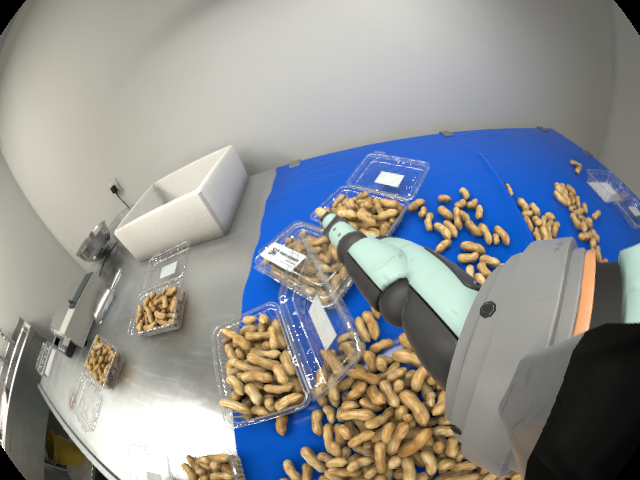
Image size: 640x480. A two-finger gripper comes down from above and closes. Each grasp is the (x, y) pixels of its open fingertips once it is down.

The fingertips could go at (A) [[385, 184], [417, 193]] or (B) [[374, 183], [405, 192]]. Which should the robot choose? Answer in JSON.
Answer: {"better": "B", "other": "finger_hits_object"}

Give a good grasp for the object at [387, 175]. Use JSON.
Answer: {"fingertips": [[377, 184], [404, 190]]}

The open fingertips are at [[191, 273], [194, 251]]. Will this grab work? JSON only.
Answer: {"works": false, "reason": "misses"}

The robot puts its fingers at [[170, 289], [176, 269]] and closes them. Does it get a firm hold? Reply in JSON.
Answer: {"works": false, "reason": "finger_hits_object"}

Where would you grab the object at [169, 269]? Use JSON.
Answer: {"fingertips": [[175, 283], [180, 260]]}

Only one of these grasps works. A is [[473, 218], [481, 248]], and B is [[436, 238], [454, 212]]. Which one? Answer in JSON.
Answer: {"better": "B", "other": "blocked"}

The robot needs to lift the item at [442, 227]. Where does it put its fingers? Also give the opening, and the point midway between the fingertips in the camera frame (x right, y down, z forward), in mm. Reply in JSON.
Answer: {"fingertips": [[437, 218], [471, 216]], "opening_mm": 74, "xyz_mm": [267, -45, 399]}

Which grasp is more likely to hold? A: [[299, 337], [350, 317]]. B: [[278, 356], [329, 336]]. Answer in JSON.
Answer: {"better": "A", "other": "finger_hits_object"}

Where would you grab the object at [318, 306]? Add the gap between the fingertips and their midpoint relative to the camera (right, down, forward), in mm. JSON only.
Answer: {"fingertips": [[309, 334], [340, 319]], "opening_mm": 42, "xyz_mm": [6, 107, 266]}

